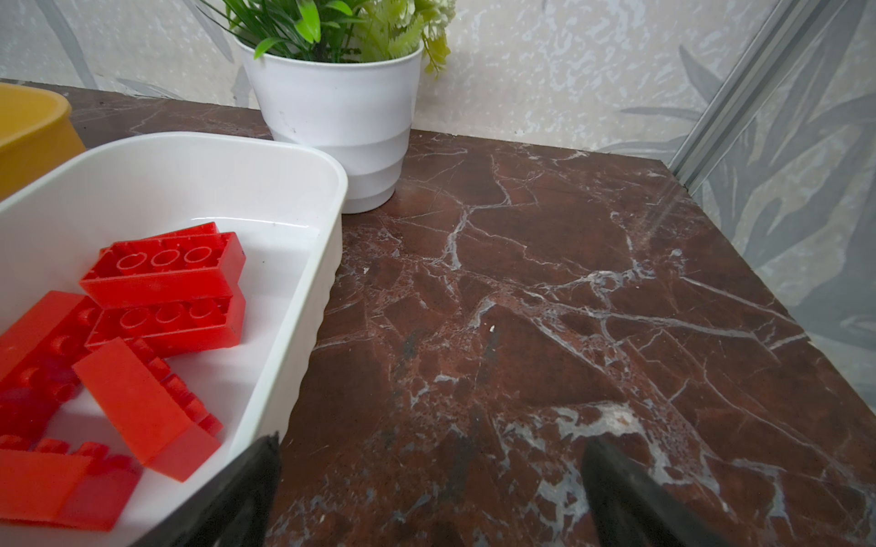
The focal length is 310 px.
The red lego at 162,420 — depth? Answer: 13.1 centimeters
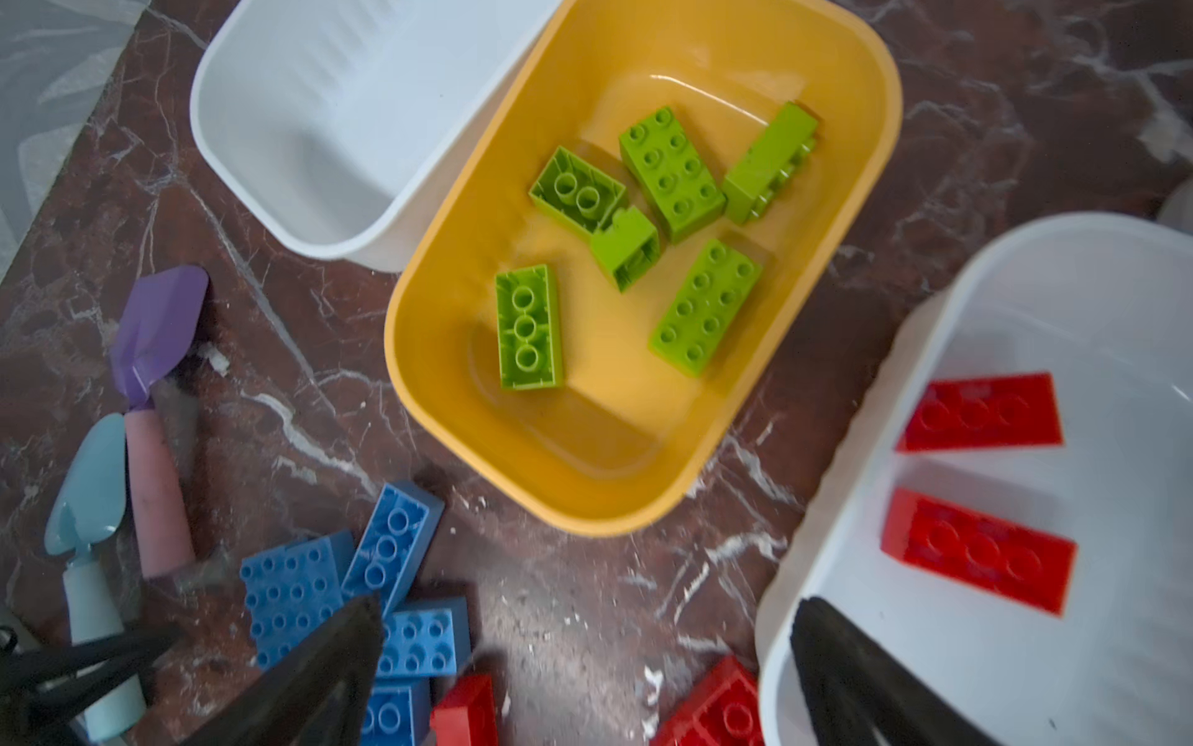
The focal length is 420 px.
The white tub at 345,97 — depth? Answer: 29.8 centimeters
